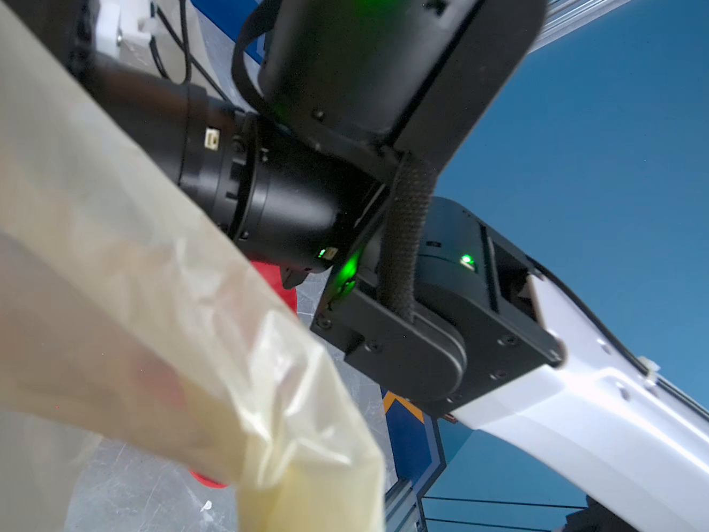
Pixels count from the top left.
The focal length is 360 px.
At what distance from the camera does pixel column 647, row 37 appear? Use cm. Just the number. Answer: 70.3
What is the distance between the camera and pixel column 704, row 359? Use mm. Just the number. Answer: 629
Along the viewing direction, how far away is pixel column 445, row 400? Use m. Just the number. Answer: 0.154
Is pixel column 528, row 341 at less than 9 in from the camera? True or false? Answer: true
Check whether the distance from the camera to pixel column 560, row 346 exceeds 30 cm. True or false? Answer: false
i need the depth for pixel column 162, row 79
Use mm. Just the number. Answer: 108
